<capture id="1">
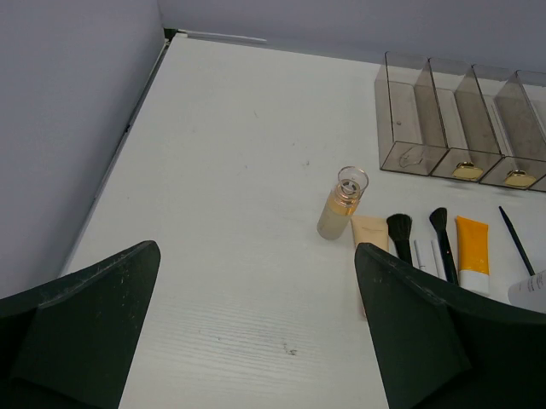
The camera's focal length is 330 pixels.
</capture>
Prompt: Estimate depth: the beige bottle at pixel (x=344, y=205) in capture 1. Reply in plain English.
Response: In camera coordinates, the beige bottle at pixel (x=344, y=205) in capture 1 has a depth of 38.4 cm.

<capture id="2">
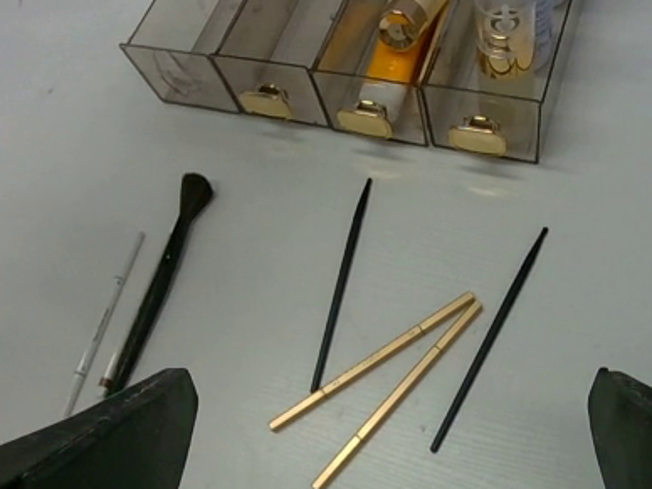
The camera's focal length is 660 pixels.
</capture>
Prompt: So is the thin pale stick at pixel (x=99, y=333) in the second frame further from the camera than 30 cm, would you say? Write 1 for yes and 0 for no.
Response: 1

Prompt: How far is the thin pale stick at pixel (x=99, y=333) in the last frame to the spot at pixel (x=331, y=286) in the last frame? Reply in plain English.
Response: A string stretched from the thin pale stick at pixel (x=99, y=333) in the last frame to the spot at pixel (x=331, y=286) in the last frame would measure 16.9 cm.

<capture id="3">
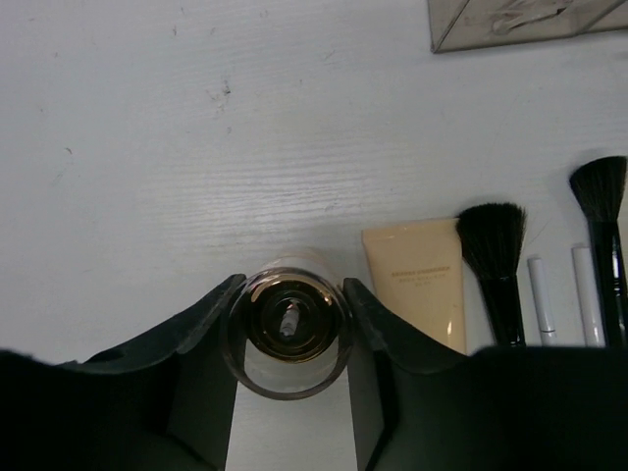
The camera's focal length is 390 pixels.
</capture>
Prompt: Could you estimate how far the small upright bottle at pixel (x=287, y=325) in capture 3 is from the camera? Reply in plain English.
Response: By my estimate, the small upright bottle at pixel (x=287, y=325) in capture 3 is 10.0 cm from the camera.

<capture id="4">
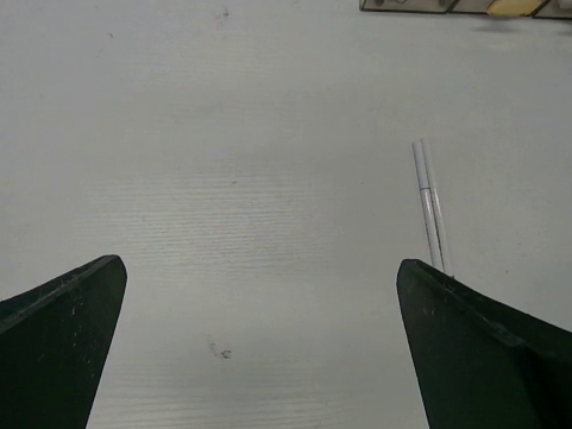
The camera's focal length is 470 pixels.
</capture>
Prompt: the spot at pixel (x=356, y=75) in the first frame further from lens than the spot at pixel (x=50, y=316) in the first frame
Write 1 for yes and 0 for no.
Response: 1

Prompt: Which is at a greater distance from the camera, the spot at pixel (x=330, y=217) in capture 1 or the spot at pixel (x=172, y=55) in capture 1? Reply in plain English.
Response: Of the spot at pixel (x=330, y=217) in capture 1 and the spot at pixel (x=172, y=55) in capture 1, the one sitting further away is the spot at pixel (x=172, y=55) in capture 1.

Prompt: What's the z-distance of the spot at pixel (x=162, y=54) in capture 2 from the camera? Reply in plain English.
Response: From the lens, the spot at pixel (x=162, y=54) in capture 2 is about 50.8 cm away.

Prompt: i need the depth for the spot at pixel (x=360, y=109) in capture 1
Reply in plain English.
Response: From the lens, the spot at pixel (x=360, y=109) in capture 1 is about 59.0 cm away.

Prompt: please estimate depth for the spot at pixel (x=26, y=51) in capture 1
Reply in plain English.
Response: Measured from the camera, the spot at pixel (x=26, y=51) in capture 1 is 34.7 cm away.

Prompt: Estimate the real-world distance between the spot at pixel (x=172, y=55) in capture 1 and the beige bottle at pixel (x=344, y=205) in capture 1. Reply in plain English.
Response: The distance of the spot at pixel (x=172, y=55) in capture 1 from the beige bottle at pixel (x=344, y=205) in capture 1 is about 47.5 cm.

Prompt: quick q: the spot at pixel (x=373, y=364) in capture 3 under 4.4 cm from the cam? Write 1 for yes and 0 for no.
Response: 0

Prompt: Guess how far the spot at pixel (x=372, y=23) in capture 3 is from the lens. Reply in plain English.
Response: Seen from the camera, the spot at pixel (x=372, y=23) in capture 3 lies at a depth of 20.9 cm.

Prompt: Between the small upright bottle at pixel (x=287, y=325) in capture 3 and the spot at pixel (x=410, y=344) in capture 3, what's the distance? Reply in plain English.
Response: The distance from the small upright bottle at pixel (x=287, y=325) in capture 3 to the spot at pixel (x=410, y=344) in capture 3 is 3.3 cm.

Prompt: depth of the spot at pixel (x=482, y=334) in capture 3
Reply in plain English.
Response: The range from the camera to the spot at pixel (x=482, y=334) in capture 3 is 21.2 cm.

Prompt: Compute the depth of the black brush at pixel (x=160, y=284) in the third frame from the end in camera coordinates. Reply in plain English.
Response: Seen from the camera, the black brush at pixel (x=160, y=284) in the third frame from the end lies at a depth of 47.7 cm.

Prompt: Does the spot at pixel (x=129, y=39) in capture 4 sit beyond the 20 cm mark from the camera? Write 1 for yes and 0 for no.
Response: 1

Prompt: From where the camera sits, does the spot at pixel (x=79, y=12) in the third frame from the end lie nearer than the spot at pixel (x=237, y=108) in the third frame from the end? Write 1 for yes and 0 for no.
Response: 0

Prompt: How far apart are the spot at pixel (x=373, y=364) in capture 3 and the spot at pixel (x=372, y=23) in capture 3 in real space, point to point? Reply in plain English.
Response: The Euclidean distance from the spot at pixel (x=373, y=364) in capture 3 to the spot at pixel (x=372, y=23) in capture 3 measures 19.2 cm.

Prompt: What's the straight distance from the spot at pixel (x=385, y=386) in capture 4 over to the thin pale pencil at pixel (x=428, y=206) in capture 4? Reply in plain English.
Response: Between the spot at pixel (x=385, y=386) in capture 4 and the thin pale pencil at pixel (x=428, y=206) in capture 4, the distance is 14.4 cm.

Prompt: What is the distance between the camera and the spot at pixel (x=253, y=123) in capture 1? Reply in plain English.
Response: Seen from the camera, the spot at pixel (x=253, y=123) in capture 1 lies at a depth of 55.6 cm.

